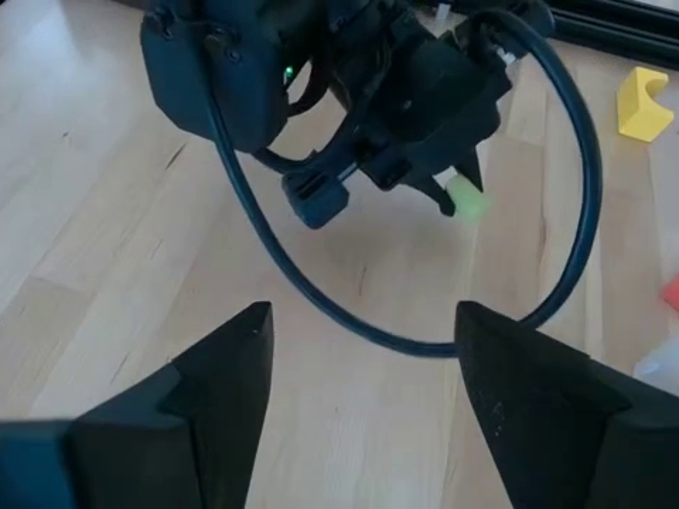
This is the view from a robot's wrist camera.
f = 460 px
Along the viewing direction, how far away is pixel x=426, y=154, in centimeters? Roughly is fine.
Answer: 24 centimeters
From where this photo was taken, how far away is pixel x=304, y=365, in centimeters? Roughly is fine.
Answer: 28 centimeters
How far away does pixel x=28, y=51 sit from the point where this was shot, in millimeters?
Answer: 389 millimeters
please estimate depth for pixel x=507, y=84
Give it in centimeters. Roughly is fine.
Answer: 22 centimeters
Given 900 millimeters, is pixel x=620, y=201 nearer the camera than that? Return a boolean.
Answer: true
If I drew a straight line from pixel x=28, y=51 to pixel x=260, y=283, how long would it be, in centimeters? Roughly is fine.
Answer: 31 centimeters
